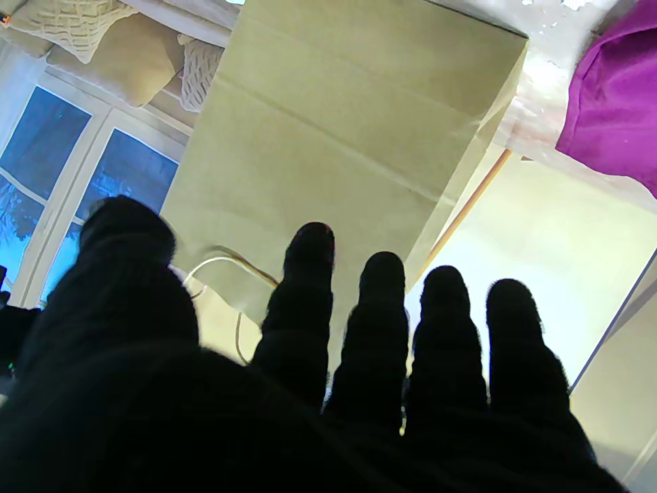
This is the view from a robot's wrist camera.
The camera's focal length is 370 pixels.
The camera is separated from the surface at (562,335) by 0.59 m.
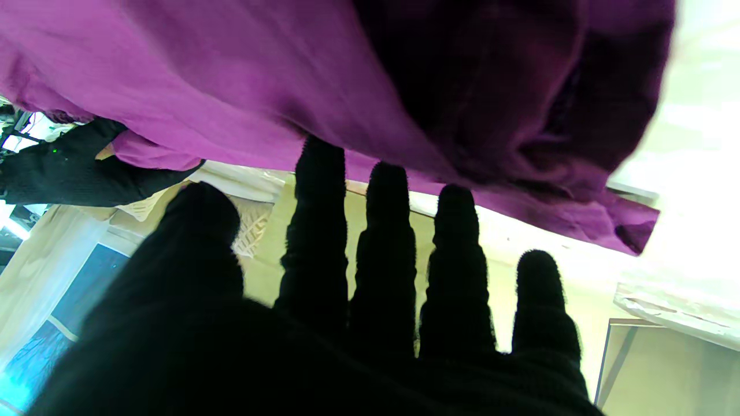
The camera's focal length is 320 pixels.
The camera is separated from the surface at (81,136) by 0.28 m.
